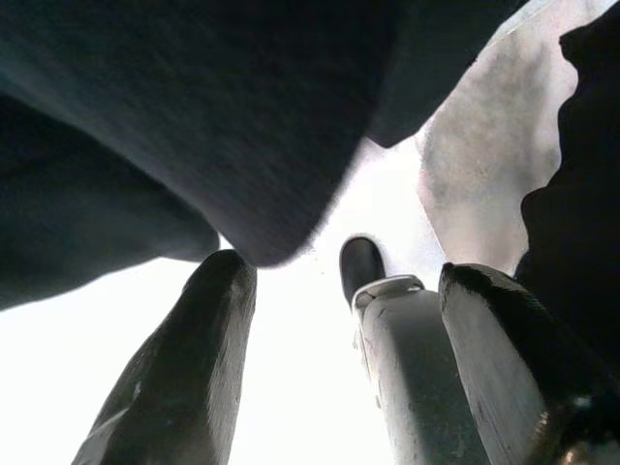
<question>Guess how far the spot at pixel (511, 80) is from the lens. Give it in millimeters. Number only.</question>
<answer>626</answer>
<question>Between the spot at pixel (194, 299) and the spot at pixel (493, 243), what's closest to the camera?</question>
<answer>spot at pixel (194, 299)</answer>
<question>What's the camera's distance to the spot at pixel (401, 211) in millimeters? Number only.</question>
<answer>634</answer>
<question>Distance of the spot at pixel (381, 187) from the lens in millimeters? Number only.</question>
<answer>632</answer>
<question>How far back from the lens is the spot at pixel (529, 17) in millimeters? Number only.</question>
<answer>623</answer>
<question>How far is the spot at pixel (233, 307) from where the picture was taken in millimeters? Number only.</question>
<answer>73</answer>
